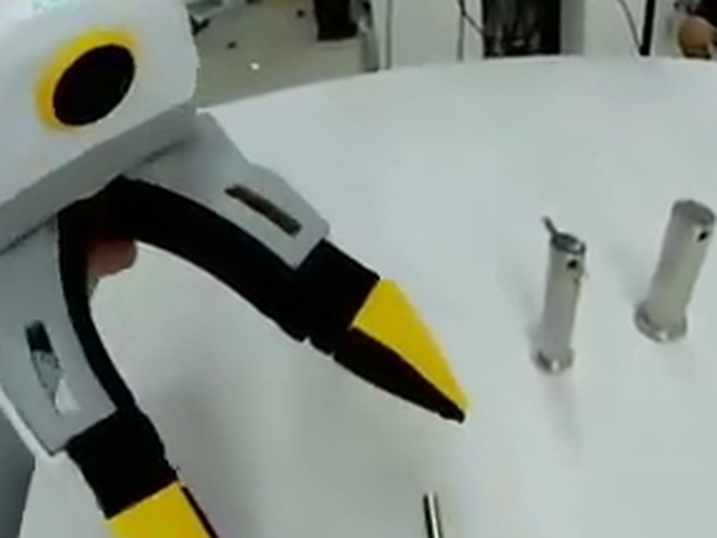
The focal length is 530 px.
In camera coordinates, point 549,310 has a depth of 0.192 meters.
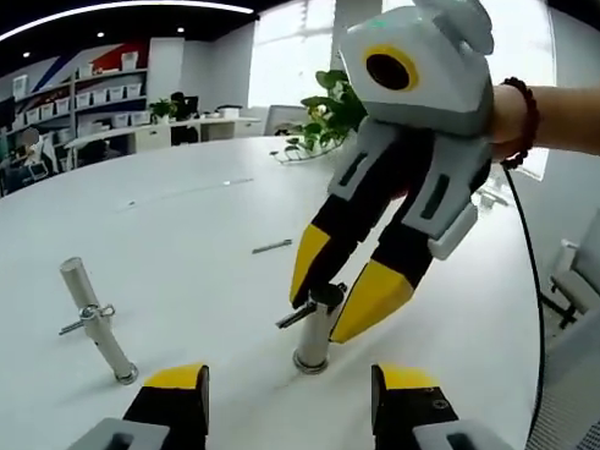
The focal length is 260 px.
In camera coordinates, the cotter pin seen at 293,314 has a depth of 0.128 meters.
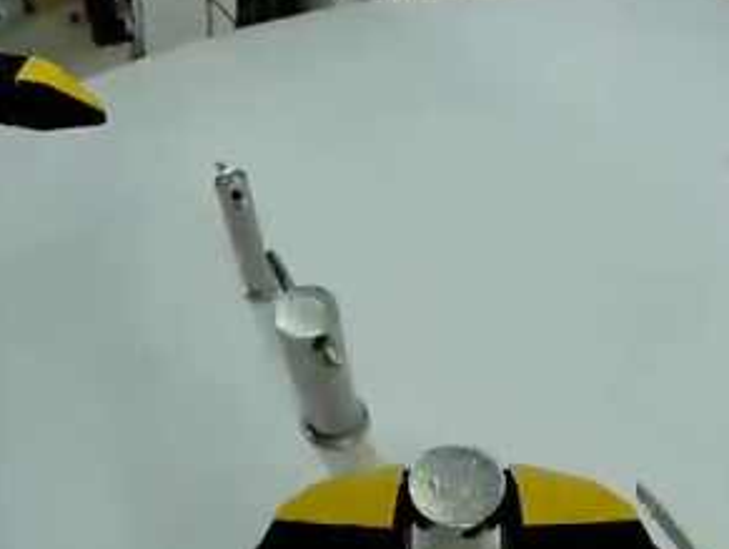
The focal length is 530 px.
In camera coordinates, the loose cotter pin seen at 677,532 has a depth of 0.144 meters.
